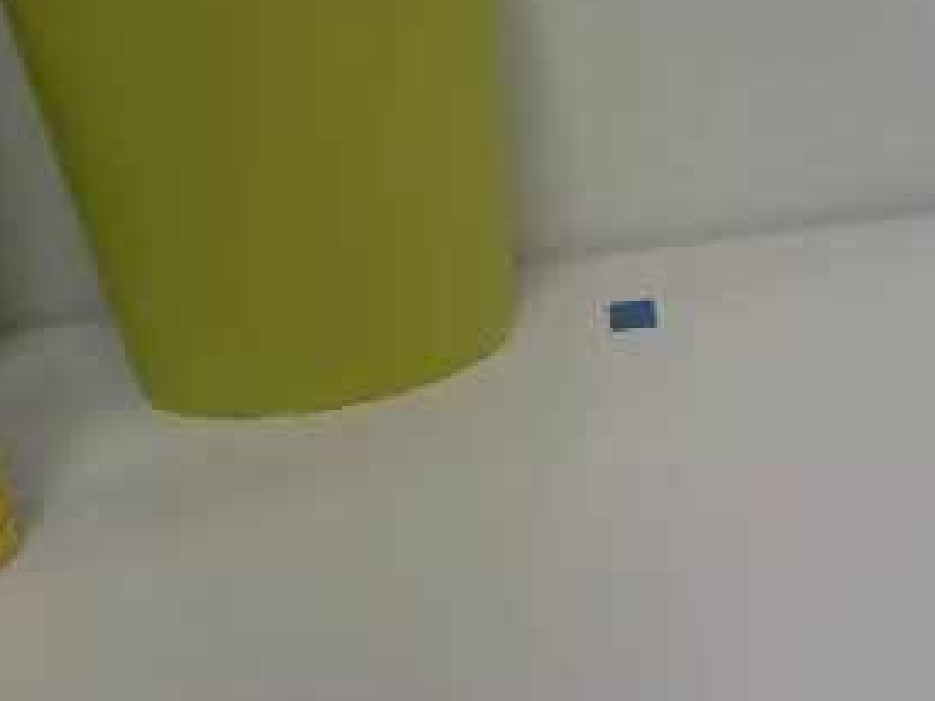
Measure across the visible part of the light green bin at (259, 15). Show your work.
Actual span ≈ 16.4 cm
Opposite edges: (33, 75), (495, 37)
Apparent span = sqrt((495 - 33)^2 + (75 - 37)^2) = 464 px
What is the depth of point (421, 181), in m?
0.474
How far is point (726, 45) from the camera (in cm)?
61.1
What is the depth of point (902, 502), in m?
0.363
